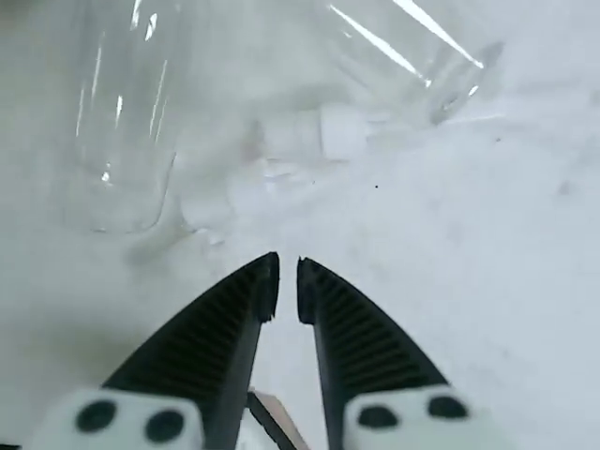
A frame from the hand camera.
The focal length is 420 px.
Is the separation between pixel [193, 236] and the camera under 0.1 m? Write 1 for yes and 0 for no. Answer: 0
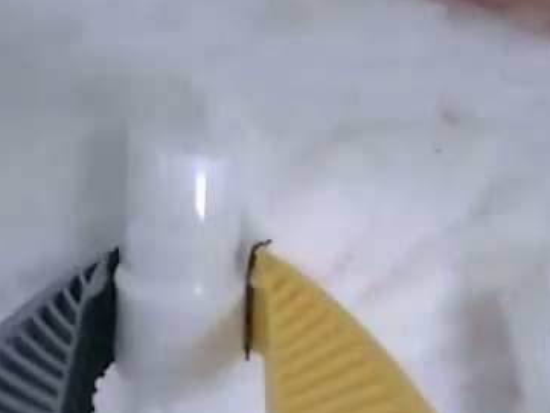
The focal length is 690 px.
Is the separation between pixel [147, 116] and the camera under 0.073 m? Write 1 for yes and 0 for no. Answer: 0
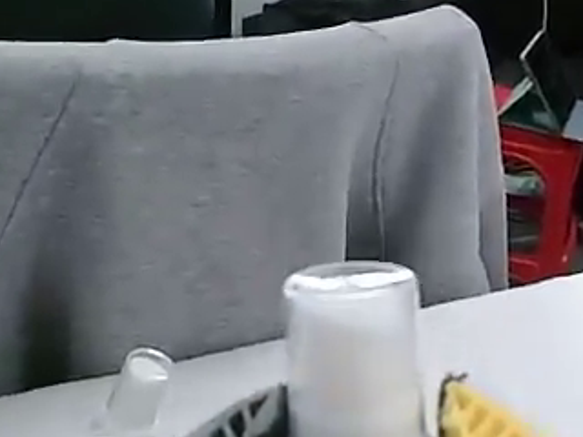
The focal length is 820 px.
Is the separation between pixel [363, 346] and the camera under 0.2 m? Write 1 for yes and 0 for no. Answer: 1
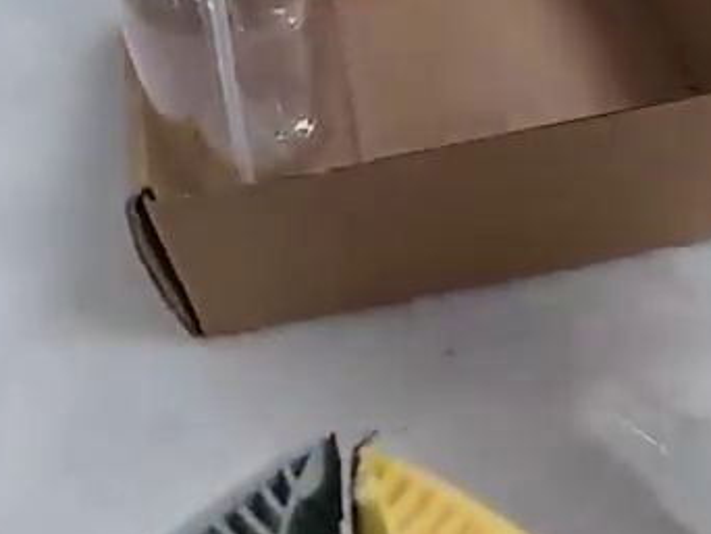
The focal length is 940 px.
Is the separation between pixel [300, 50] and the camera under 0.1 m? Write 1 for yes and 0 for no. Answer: 0
